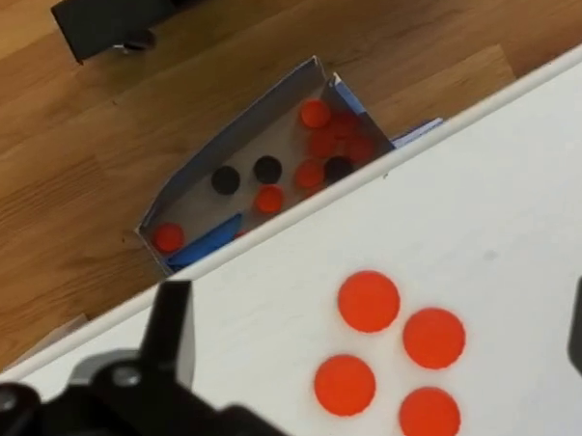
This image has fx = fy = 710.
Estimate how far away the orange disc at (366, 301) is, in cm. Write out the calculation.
Real span ~ 3.2 cm
Edges: (338, 301), (400, 301)
Apparent span = 400 - 338 = 62 px
Depth = focal length * real span / apparent span = 710 * 3.2 / 62 = 36.6 cm
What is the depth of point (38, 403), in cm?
10.8
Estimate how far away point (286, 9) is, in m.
0.976
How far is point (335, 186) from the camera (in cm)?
36.8
